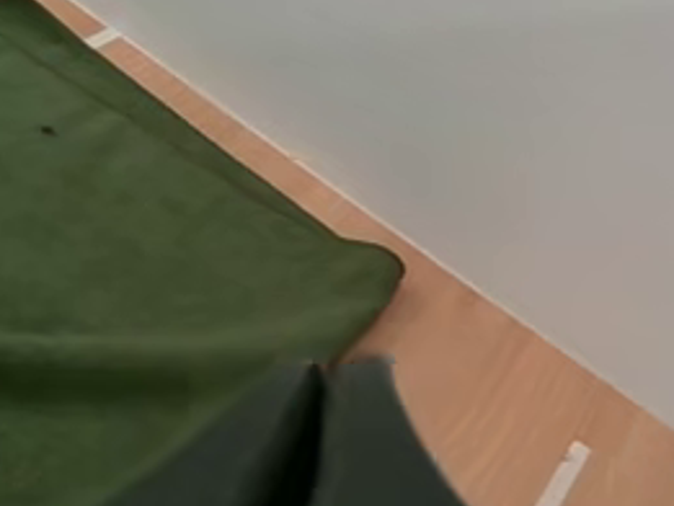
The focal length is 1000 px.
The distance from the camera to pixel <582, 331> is 64.8 centimeters.
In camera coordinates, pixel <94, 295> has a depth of 59.1 centimeters.
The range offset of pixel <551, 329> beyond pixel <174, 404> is 10.3 centimeters.
